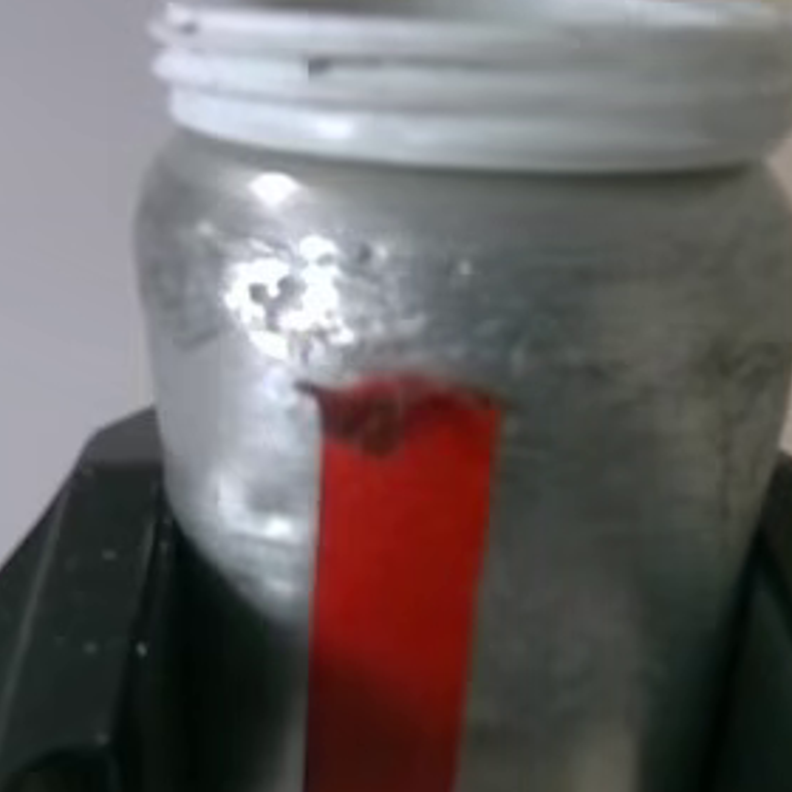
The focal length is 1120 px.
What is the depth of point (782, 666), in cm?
6.6
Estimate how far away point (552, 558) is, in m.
0.062
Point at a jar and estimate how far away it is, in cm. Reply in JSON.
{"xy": [470, 538], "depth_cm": 6.1}
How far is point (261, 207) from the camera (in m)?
0.062
